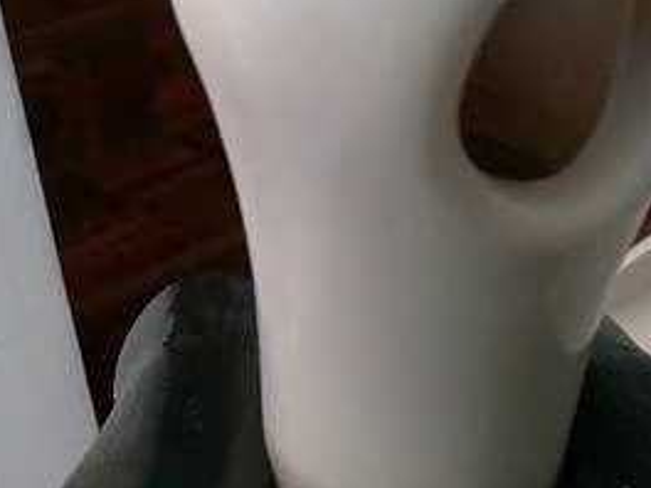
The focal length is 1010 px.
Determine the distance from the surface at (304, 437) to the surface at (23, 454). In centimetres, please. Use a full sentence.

The surface at (304, 437) and the surface at (23, 454) are 54.4 cm apart.

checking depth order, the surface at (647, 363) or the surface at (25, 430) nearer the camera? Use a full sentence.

Looking at the surface at (647, 363) and the surface at (25, 430), the camera sits closer to the surface at (647, 363).

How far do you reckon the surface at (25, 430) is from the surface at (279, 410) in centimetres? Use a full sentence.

From the surface at (25, 430) to the surface at (279, 410) it is 53.2 cm.

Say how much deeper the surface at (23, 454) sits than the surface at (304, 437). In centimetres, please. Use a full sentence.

The difference in camera distance, the surface at (23, 454) minus the surface at (304, 437), is 50.5 cm.

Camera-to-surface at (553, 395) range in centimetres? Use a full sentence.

The range from the camera to the surface at (553, 395) is 6.3 cm.

